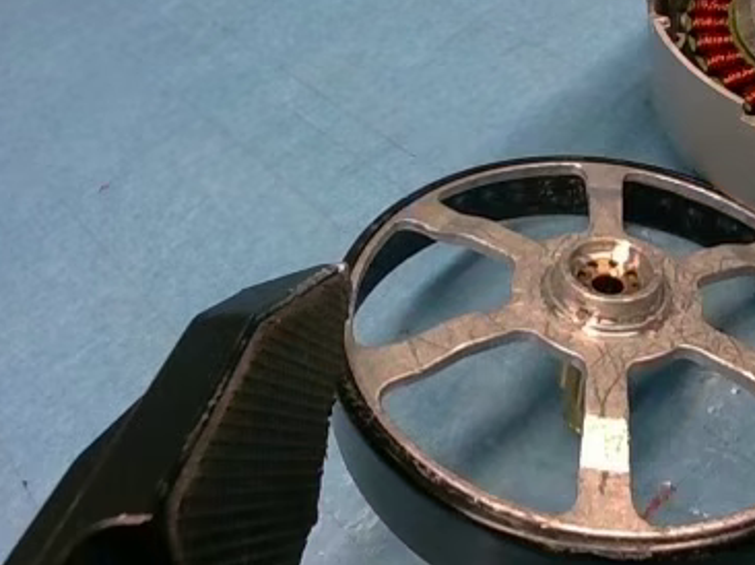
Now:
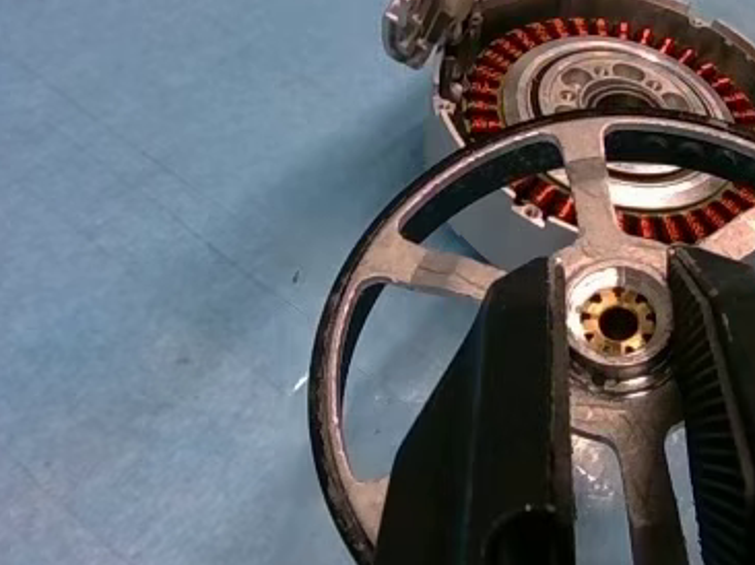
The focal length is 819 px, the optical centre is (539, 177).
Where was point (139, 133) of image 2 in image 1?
[374, 113]
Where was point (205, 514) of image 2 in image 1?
hidden
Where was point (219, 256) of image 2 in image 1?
hidden
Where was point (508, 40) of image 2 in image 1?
out of view
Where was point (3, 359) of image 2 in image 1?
hidden
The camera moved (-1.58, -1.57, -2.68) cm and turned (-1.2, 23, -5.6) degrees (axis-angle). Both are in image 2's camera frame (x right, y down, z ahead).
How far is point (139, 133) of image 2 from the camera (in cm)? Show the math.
Same point in image 1: (374, 113)
Lens distortion: small
Corrected for the turn = (374, 113) rotated by (1.2, -23, 5.6) degrees = (-12, 45)
Disparity in x = -12 - 139 = -151 px
Pixels from centre = -12 - 539 = -551 px
Depth = (focal length × move right - pixels from centre × move ahead) / disparity = (819 × (-1.58) - (-551) × (-2.68)) / (-151) = (-1294.02 - 1476.68) / (-151) = -2770.7 / (-151) = 18.3 cm
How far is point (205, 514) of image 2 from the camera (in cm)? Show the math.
Same point in image 1: hidden, so can't triangulate
Estimated depth ≈ 14.1 cm
